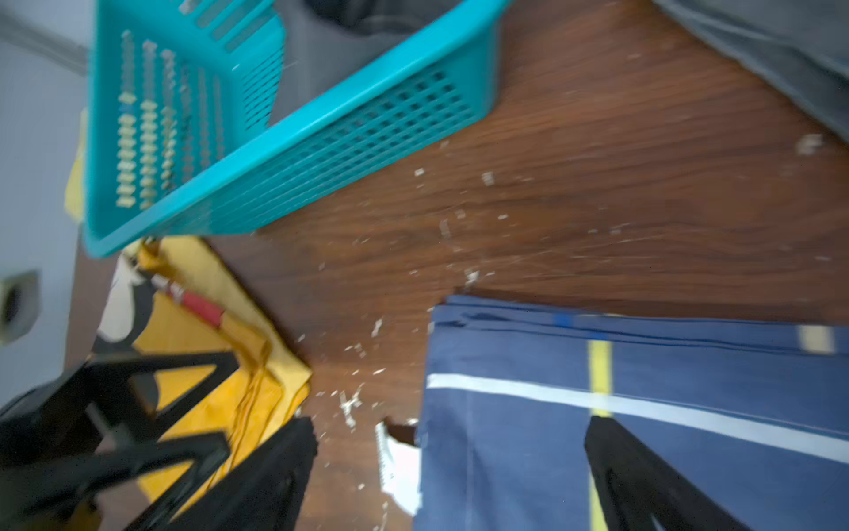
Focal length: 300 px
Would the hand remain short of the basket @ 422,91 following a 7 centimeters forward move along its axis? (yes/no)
Yes.

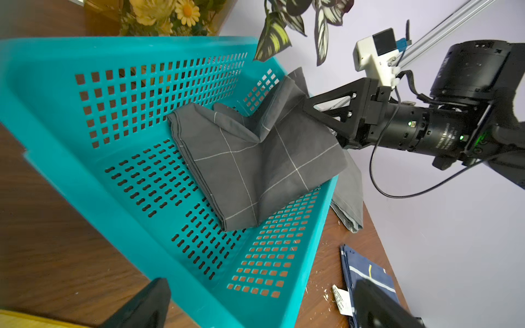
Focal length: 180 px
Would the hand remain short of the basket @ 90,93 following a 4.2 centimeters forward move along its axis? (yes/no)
Yes.

